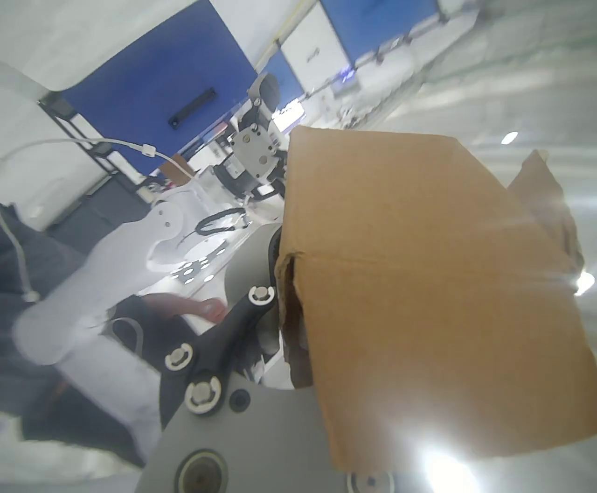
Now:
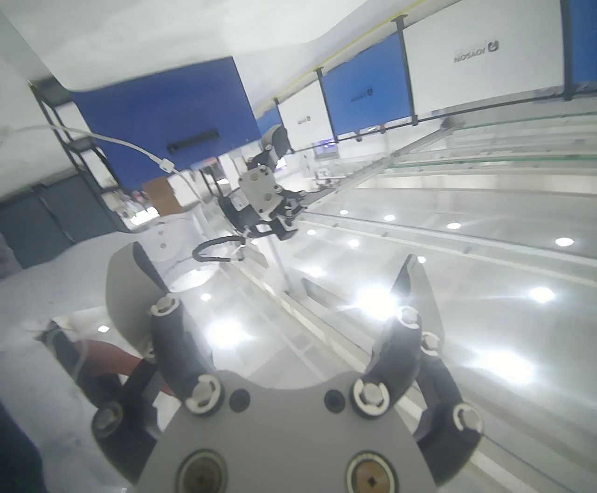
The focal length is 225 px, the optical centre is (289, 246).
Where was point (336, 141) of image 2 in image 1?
[354, 69]
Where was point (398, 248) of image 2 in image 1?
hidden
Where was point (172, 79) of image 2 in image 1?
[150, 45]
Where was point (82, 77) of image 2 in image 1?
[61, 73]
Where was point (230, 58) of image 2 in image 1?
[206, 1]
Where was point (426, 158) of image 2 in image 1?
[465, 63]
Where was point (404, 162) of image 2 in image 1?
[439, 74]
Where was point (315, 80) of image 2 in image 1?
[315, 3]
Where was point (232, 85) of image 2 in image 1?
[214, 31]
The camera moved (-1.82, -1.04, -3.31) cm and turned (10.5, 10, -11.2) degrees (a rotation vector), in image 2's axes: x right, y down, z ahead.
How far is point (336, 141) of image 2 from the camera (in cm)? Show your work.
In image 1: (354, 69)
Lens distortion: too large to triangulate
Depth ≈ 391.6 cm
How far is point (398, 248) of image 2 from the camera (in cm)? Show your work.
In image 1: hidden, so can't triangulate
Depth ≈ 477.6 cm
